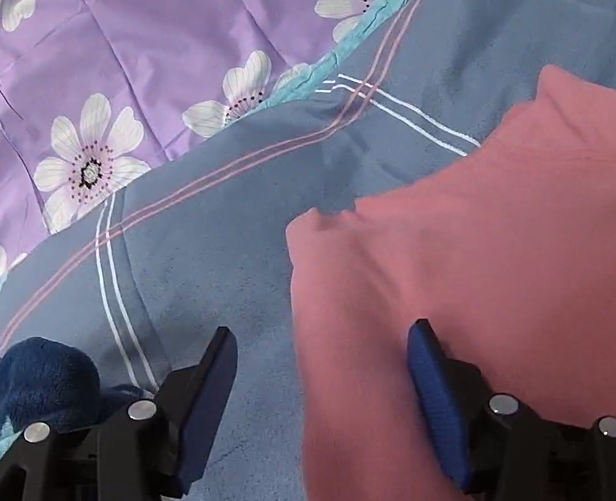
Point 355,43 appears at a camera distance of 0.499 m.
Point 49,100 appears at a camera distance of 0.547 m.
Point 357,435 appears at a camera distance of 0.099 m.
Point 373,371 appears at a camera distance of 0.115 m.
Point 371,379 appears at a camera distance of 0.112 m.
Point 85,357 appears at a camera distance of 0.181 m.
